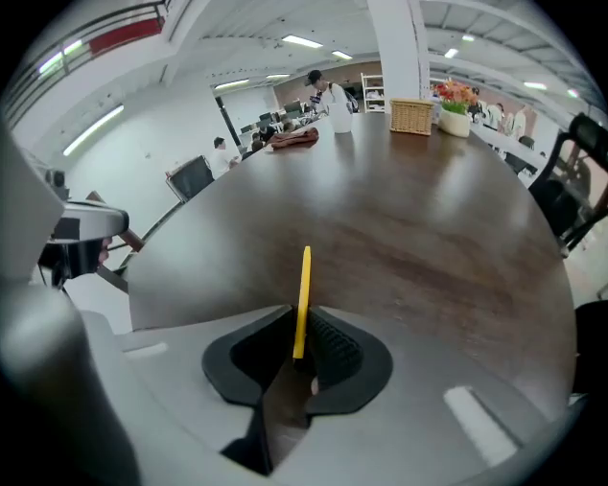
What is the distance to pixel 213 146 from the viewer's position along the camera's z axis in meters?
2.549

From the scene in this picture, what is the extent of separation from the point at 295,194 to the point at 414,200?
14.9 centimetres

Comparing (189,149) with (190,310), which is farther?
(189,149)

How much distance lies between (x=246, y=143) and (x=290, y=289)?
6259 millimetres

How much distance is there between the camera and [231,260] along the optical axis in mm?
145

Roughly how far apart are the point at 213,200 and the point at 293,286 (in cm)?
26.3

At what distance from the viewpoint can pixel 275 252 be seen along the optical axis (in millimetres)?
137

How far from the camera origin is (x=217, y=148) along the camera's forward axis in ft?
6.700

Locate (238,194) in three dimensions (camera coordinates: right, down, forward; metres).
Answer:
(-0.121, -0.090, 0.245)

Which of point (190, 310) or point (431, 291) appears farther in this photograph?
point (190, 310)

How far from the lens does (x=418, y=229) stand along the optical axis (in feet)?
0.371

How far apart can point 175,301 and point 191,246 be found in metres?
0.085

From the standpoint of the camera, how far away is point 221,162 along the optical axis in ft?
7.044

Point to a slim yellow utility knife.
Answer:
(301, 295)

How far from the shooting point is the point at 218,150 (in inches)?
80.68

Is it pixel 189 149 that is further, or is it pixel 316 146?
pixel 189 149

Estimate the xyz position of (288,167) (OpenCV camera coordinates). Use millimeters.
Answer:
(-31, -150, 265)

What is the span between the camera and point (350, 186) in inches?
6.92
